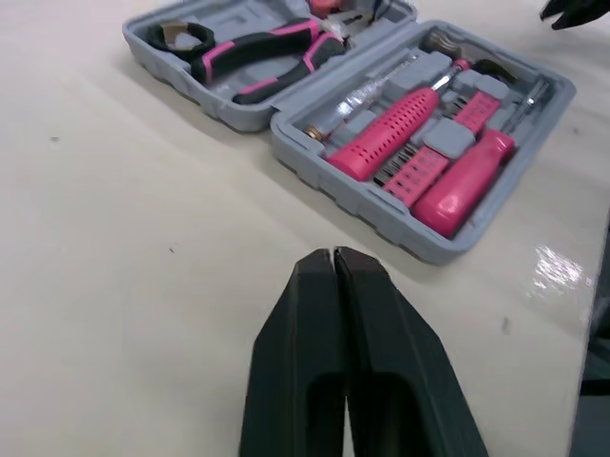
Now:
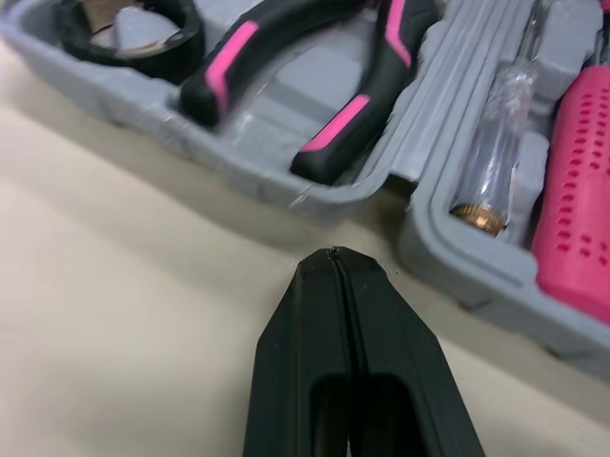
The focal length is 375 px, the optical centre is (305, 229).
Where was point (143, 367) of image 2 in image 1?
[237, 237]
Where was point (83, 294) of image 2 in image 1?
[209, 205]
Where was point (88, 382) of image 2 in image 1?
[211, 240]
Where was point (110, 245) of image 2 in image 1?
[223, 185]
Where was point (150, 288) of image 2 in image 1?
[242, 205]
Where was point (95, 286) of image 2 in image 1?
[216, 202]
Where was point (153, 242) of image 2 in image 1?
[245, 186]
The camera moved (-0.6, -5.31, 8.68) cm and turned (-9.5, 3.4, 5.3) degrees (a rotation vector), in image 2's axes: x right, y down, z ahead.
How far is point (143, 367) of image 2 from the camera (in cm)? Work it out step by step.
Match in image 1: (237, 237)
Lens distortion: small
Without the rotation = (237, 237) rotated by (9.5, -3.4, -5.3) degrees = (211, 182)
Parallax in y = 182 - 367 = -185 px
Pixels from centre = 182 - 229 = -47 px
Depth = (focal length × move down - pixels from centre × move ahead) / parallax = (375 × (-5.31) - (-47) × 8.68) / (-185) = (-1991.25 - (-407.96)) / (-185) = -1583.29 / (-185) = 8.6 cm
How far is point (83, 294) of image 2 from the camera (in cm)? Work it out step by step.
Match in image 1: (209, 205)
Lens distortion: small
Without the rotation = (209, 205) rotated by (9.5, -3.4, -5.3) degrees = (178, 151)
Parallax in y = 151 - 294 = -143 px
Pixels from centre = 151 - 229 = -78 px
Depth = (focal length × move down - pixels from centre × move ahead) / parallax = (375 × (-5.31) - (-78) × 8.68) / (-143) = (-1991.25 - (-677.04)) / (-143) = -1314.21 / (-143) = 9.2 cm
